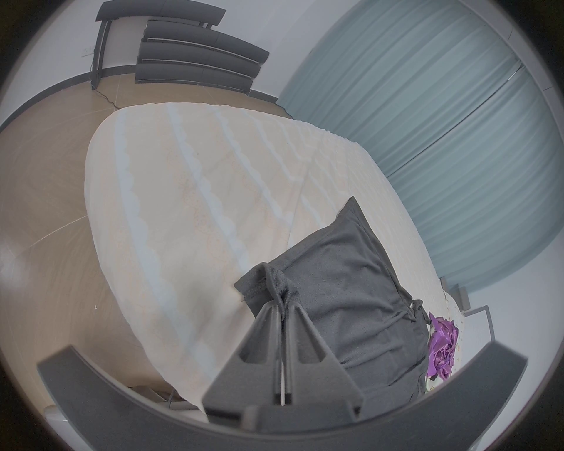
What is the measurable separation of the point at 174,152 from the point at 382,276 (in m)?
0.407

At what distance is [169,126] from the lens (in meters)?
0.152

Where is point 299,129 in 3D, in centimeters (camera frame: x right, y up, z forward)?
(5.0, 26.3, 37.6)

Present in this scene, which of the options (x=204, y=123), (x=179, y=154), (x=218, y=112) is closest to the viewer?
(x=179, y=154)

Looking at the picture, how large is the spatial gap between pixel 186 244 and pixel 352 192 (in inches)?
15.95

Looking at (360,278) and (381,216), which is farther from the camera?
(381,216)

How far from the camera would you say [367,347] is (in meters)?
0.168

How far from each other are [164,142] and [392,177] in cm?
168.4

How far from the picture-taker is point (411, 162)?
1.082 m

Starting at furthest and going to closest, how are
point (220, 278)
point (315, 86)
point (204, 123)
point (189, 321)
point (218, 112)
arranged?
point (315, 86) → point (218, 112) → point (204, 123) → point (220, 278) → point (189, 321)

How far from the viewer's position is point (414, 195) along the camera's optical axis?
3.770 feet

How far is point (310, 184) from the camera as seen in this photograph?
28.0 cm

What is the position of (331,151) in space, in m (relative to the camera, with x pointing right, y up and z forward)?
(0.165, 0.245, 0.458)

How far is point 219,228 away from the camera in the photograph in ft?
0.472

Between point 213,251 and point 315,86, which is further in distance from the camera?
point 315,86

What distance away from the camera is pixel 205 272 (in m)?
0.119

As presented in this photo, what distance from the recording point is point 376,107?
1096 millimetres

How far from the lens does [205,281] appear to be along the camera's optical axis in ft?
0.379

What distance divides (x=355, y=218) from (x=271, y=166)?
19.0cm

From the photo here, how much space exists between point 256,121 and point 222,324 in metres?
0.334

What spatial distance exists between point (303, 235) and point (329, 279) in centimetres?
6.7

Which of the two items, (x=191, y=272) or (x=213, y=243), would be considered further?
(x=213, y=243)

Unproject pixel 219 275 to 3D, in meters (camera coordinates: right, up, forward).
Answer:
(-0.054, -0.044, 0.125)
